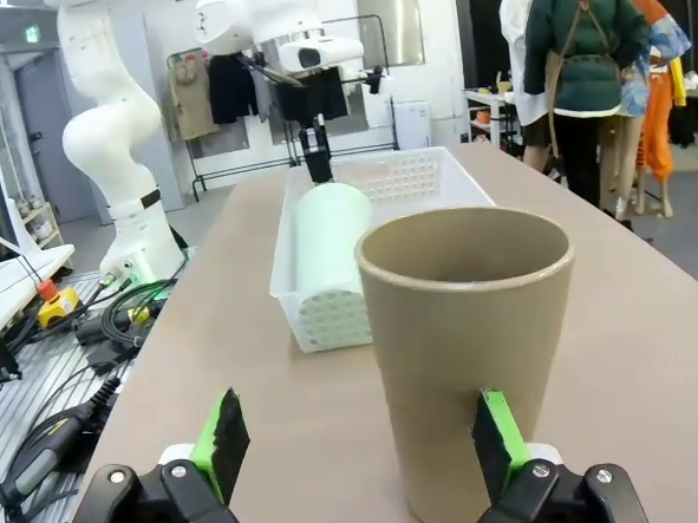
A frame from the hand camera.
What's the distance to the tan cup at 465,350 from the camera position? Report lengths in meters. 0.134
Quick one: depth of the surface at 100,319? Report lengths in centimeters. 68.5
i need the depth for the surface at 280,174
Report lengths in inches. 36.7
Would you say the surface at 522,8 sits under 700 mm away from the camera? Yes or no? No
